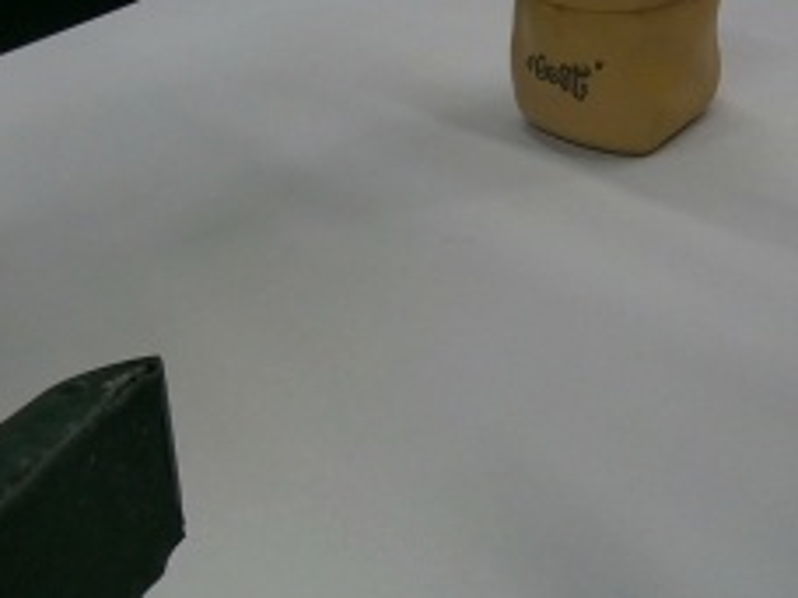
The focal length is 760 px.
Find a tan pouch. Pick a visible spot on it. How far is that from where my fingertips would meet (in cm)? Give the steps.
Where the fingertips would meet: pixel (535, 376), depth ≈ 11.2 cm
Tan pouch: pixel (617, 64), depth ≈ 27.6 cm
Ahead = object depth − fingertip depth = 27.6 − 11.2 = 16.4 cm
Right of the fingertips ≈ 4.3 cm
Down from the fingertips ≈ -10.4 cm
Straight-line distance = √(ahead² + right² + down²) = √(16.4² + 4.3² + (-10.4)²) = 19.9 cm
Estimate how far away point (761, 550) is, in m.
0.171
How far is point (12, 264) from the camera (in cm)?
32.1
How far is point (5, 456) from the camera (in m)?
0.066
